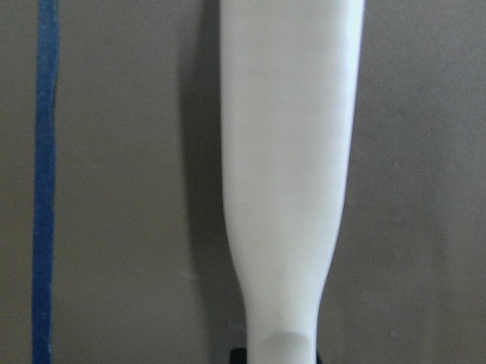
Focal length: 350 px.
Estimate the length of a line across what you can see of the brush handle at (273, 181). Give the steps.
Actual span ≈ 4.7 cm
Opposite edges: (223, 181), (345, 181)
Span in the image = 345 − 223 = 122 px
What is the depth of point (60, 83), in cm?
16.1
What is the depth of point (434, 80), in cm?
15.9
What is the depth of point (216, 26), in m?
0.16
